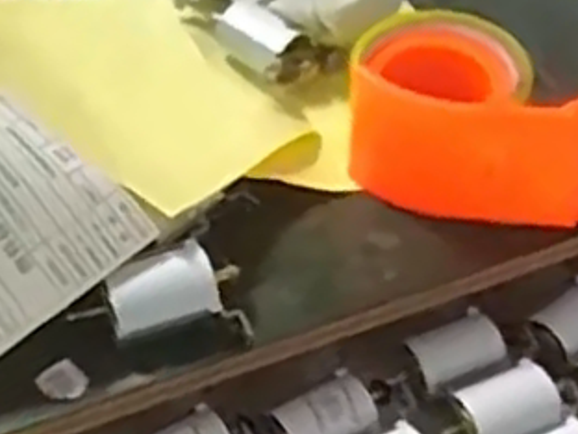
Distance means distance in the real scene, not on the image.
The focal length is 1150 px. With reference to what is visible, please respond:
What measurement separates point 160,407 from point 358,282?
0.111 metres

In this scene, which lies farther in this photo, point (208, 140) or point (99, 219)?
point (208, 140)

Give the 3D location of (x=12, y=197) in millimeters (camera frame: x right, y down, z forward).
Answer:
(-119, -8, 492)

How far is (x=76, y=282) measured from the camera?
19.33 inches

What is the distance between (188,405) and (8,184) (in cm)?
13.8

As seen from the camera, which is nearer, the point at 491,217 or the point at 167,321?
the point at 167,321

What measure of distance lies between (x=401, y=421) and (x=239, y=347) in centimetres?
8.9

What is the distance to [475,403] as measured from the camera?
1.861ft

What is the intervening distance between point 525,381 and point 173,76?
0.272 m

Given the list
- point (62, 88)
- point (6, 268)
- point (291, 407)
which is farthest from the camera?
point (62, 88)

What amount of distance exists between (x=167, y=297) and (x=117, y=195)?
51 mm

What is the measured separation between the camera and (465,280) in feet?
1.859

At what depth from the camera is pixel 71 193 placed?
0.498 meters

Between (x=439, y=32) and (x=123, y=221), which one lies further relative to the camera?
(x=439, y=32)

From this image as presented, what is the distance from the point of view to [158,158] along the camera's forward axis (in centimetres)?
69.7

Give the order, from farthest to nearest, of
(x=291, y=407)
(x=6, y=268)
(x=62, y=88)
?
(x=62, y=88)
(x=291, y=407)
(x=6, y=268)

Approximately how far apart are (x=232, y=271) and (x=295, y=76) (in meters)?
0.157

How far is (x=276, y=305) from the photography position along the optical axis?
0.547m

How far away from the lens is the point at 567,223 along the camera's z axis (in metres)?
0.575

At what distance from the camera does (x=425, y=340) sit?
59.2 cm

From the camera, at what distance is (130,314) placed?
1.647 ft

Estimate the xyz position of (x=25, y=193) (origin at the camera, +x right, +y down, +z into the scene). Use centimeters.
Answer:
(-11.4, -1.0, 49.5)

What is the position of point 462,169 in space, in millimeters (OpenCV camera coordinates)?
(85, -23, 570)
